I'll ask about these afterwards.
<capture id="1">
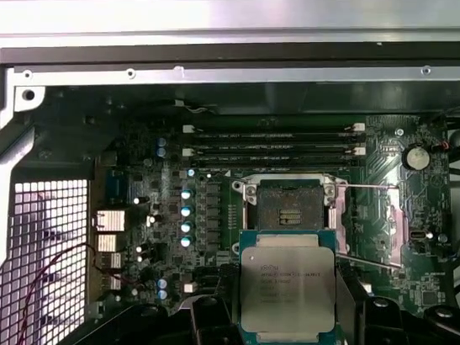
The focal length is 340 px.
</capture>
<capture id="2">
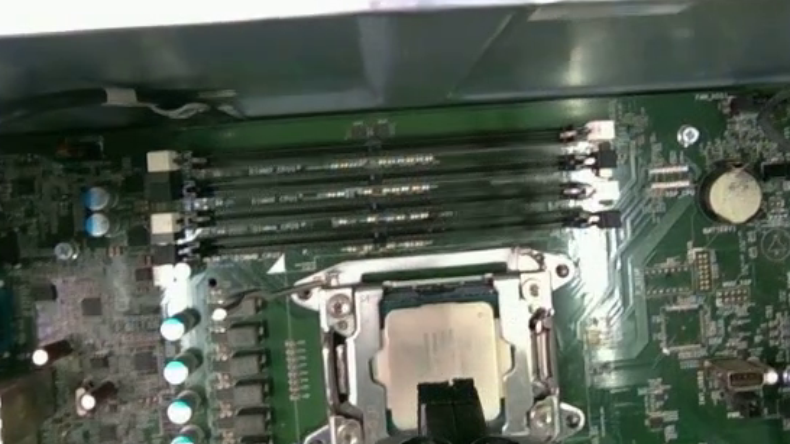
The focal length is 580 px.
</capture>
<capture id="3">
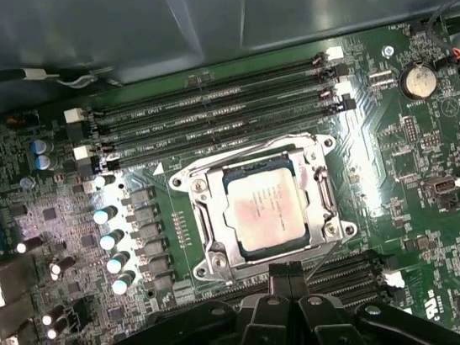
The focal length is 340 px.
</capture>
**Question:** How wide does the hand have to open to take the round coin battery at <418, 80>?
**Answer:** 0.023m

